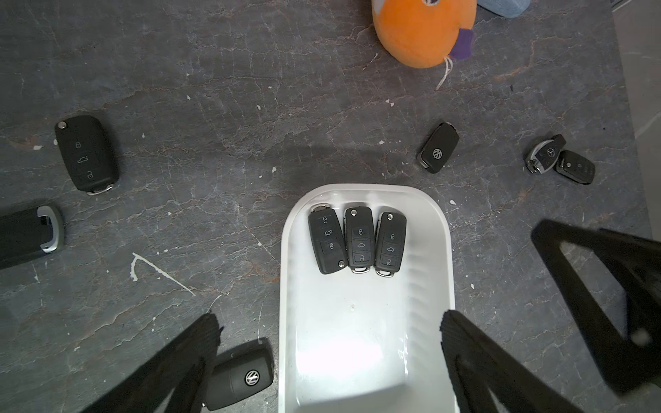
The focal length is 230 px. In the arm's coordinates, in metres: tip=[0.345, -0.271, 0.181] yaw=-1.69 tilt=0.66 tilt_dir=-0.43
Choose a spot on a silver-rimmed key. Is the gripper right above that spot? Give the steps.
Silver-rimmed key: pixel (543, 155)
Where the gripper would land: (295, 271)
Offset right in the picture ≈ 0.351 m
Offset up in the picture ≈ 0.142 m
Picture right, in the arm's axes = (cos(yaw), sin(yaw)) = (cos(-1.69), sin(-1.69)) = (-0.119, -0.993)
Picture up, in the arm's axes = (-sin(yaw), cos(yaw)) = (0.993, -0.119)
Move = offset right × picture right + offset up × picture up = 0.351 × (-0.119, -0.993) + 0.142 × (0.993, -0.119) = (0.099, -0.365) m
Goal = tip + move = (0.345, -0.271) + (0.099, -0.365) = (0.444, -0.636) m
Distance to move = √(0.099² + (-0.365)²) = 0.378 m
Lined up (within 0.02 m)? 0.378 ≥ 0.02, so no
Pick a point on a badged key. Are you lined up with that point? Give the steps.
Badged key: pixel (439, 152)
Where the gripper would land: (295, 271)
Offset right in the picture ≈ 0.177 m
Offset up in the picture ≈ 0.132 m
Picture right, in the arm's axes = (cos(yaw), sin(yaw)) = (cos(-1.69), sin(-1.69)) = (-0.119, -0.993)
Picture up, in the arm's axes = (-sin(yaw), cos(yaw)) = (0.993, -0.119)
Move = offset right × picture right + offset up × picture up = 0.177 × (-0.119, -0.993) + 0.132 × (0.993, -0.119) = (0.110, -0.191) m
Goal = tip + move = (0.345, -0.271) + (0.110, -0.191) = (0.455, -0.462) m
Distance to move = √(0.110² + (-0.191)²) = 0.220 m
Lined up (within 0.02 m)? 0.220 ≥ 0.02, so no
